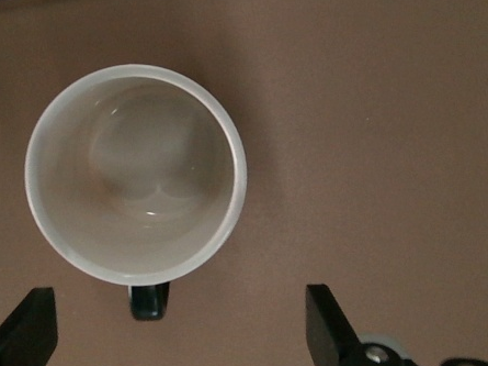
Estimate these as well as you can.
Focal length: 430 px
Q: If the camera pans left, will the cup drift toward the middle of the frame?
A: yes
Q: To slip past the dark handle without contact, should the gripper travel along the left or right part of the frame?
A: right
